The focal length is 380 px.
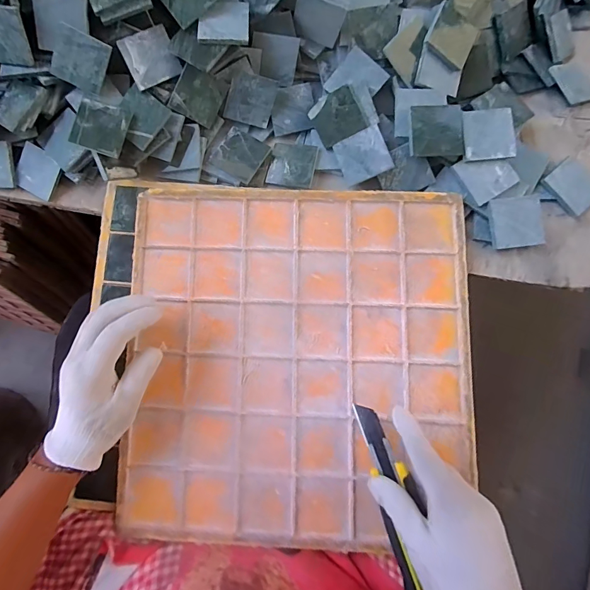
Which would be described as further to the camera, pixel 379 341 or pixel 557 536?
pixel 557 536

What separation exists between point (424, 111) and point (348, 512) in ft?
1.253

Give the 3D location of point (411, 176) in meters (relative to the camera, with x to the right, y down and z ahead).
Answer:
(0.115, -0.125, 0.396)

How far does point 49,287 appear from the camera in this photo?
0.590 meters

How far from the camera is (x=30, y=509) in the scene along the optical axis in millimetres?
289

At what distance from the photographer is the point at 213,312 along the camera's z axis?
1.230 feet

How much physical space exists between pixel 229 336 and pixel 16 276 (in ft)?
1.299

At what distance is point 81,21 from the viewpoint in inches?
11.66

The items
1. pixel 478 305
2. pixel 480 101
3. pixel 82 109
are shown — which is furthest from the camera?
pixel 478 305

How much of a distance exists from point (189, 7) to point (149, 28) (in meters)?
0.044

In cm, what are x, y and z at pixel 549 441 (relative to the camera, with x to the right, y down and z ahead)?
(49.5, 28.0, 88.7)

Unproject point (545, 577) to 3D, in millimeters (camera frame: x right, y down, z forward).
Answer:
(434, 495, 824)

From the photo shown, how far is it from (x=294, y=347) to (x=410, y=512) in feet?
0.498

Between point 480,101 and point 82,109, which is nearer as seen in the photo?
point 82,109

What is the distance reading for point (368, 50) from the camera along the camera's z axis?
14.85 inches

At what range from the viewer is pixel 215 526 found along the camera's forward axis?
0.363m

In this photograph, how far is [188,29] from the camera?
0.332 m

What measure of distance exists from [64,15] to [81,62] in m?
0.040

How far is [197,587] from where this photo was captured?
318 mm

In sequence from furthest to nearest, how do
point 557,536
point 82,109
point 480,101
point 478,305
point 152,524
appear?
point 478,305, point 557,536, point 480,101, point 152,524, point 82,109

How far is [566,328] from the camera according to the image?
91.8 centimetres

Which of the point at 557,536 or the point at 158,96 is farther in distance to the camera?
the point at 557,536

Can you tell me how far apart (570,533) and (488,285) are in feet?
1.583
